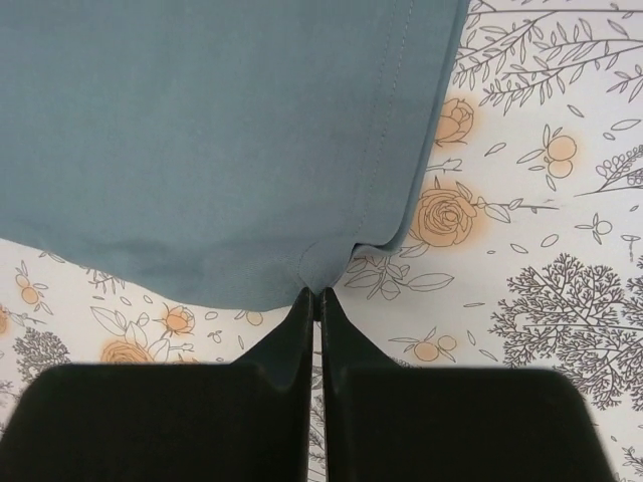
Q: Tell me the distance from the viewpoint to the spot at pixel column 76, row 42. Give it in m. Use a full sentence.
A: Along the camera's viewing axis, the spot at pixel column 76, row 42 is 0.183 m out.
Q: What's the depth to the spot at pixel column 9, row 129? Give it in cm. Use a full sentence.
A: Looking through the camera, the spot at pixel column 9, row 129 is about 20.3 cm away.
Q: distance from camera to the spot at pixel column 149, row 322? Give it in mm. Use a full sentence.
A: The camera is separated from the spot at pixel column 149, row 322 by 227 mm.
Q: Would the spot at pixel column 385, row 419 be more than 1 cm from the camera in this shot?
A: yes
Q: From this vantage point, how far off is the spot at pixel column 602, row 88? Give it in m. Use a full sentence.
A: Relative to the camera, the spot at pixel column 602, row 88 sits at a depth of 0.144 m.
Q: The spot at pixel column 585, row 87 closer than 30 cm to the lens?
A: yes
